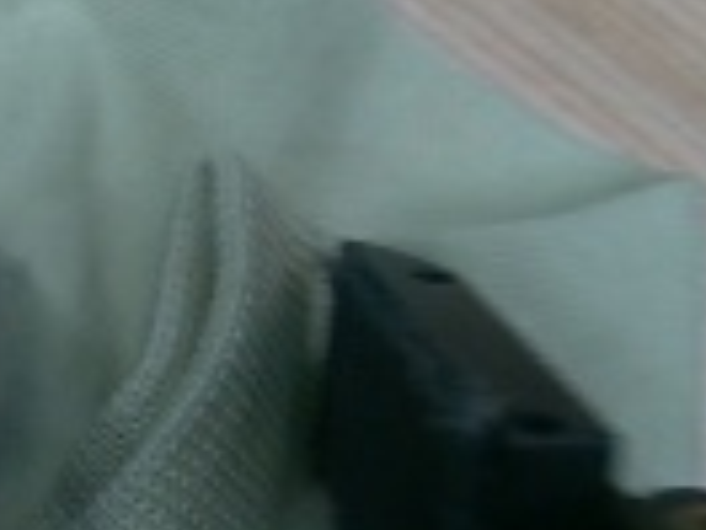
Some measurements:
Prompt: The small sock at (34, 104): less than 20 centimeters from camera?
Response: Yes.

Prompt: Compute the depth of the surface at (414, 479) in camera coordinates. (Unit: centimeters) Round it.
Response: 8 centimeters.

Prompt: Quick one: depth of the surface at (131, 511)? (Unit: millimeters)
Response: 87 millimeters.

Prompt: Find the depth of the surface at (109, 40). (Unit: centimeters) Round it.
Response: 10 centimeters.

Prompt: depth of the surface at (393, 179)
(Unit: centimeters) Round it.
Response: 11 centimeters.

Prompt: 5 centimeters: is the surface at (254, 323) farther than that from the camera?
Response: Yes.

